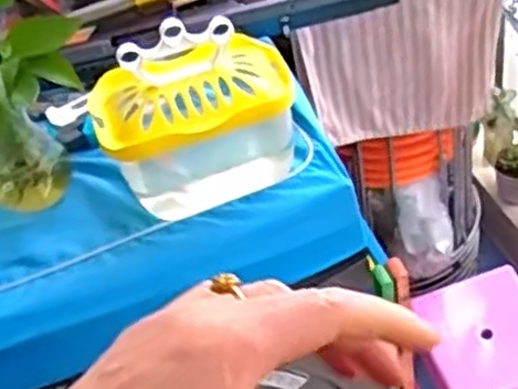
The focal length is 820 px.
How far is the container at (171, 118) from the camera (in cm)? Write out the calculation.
Endpoints: (126, 182), (279, 51)
Physical span ≈ 19.2 cm
Span in pixels = √((279 - 126)² + (182 - 51)²) = 201 px
Distance = focal length · physical span / span in pixels = 820 · 19.2 / 201 = 78.3 cm
